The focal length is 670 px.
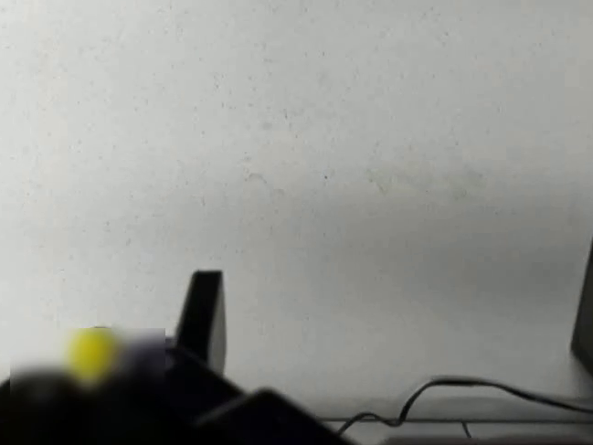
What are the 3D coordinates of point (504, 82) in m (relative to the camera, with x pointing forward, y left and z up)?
(0.731, -0.226, 0.152)

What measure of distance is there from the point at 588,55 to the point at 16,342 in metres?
0.752

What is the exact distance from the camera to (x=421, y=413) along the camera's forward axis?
895mm

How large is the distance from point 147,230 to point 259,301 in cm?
16.3

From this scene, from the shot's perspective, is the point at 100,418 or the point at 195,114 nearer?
the point at 100,418

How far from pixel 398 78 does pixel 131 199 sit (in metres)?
0.332

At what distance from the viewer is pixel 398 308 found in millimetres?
833

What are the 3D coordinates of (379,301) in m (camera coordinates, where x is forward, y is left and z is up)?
(0.828, -0.102, -0.097)

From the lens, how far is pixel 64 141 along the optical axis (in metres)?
0.738

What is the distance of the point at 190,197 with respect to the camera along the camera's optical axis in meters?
0.769

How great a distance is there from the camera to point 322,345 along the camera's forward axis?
85.0 cm

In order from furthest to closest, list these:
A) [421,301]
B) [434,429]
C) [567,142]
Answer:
[434,429], [421,301], [567,142]

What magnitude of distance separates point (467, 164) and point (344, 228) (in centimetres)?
15.9

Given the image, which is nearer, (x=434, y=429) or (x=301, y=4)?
(x=301, y=4)

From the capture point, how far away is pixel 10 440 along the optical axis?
0.093 m

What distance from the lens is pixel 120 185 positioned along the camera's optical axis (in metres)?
0.760

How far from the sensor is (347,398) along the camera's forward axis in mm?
881

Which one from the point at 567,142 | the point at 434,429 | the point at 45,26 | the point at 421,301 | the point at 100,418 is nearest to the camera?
the point at 100,418

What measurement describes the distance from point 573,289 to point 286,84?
43.4 centimetres

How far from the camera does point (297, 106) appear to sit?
2.404 feet

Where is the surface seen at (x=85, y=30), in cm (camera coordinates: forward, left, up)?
(69.4, 22.2, 20.2)

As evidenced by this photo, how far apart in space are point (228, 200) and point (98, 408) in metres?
0.669

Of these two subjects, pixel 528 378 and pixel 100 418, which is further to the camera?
pixel 528 378
